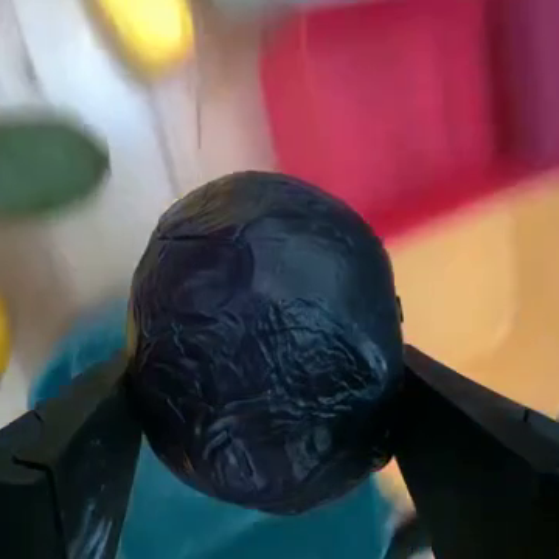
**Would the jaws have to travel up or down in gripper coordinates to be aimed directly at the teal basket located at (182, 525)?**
down

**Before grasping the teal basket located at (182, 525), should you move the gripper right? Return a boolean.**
false

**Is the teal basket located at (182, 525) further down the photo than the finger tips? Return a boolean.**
true

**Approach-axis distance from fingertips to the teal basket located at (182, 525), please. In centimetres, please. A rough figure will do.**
15

